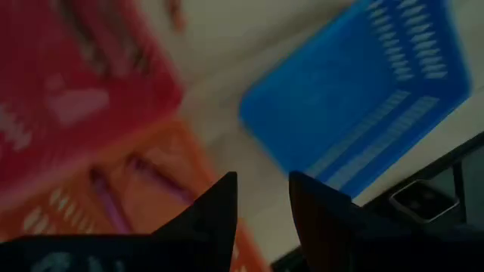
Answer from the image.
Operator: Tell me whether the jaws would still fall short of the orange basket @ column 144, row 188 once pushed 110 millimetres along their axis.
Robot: no
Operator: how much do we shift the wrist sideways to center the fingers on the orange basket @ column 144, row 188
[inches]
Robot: left 3.6 inches
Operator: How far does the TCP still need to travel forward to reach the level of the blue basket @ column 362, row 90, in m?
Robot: about 0.132 metres
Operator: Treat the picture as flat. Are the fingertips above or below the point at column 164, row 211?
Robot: above
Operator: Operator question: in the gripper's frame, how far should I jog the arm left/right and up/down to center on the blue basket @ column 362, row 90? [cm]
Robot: right 10.0 centimetres / up 2.0 centimetres
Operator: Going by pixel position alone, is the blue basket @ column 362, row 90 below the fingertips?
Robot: no
